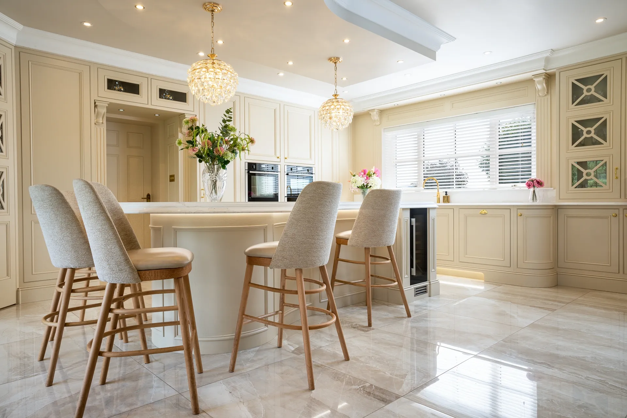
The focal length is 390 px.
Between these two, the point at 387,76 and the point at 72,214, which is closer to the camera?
the point at 72,214

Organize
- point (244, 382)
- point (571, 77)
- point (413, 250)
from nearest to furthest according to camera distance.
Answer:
1. point (244, 382)
2. point (413, 250)
3. point (571, 77)

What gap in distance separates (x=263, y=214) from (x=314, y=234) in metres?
0.60

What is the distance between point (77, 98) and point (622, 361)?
4.91 meters

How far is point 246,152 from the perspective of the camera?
17.0ft

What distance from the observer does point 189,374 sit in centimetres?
162

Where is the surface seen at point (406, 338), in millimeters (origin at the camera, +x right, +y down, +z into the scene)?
(611, 847, 2531)

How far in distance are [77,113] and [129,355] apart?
131 inches

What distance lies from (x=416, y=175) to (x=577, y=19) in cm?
289

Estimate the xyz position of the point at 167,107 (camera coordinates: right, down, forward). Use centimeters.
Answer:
(-173, -120, 458)

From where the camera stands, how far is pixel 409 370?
203 cm

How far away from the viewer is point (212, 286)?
2.25 m

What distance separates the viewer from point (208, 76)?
3232mm

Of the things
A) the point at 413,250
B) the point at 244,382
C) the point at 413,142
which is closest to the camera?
the point at 244,382

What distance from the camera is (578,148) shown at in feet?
13.8

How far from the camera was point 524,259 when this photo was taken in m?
4.27

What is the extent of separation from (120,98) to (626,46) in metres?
5.27

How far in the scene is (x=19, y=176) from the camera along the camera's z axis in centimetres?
361

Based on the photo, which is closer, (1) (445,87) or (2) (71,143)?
(2) (71,143)

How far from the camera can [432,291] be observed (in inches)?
147

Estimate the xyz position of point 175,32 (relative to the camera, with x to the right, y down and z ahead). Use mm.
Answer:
(-1230, -1573, 3441)

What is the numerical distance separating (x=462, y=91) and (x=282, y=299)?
4.24m

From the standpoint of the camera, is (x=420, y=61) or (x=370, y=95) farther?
(x=370, y=95)
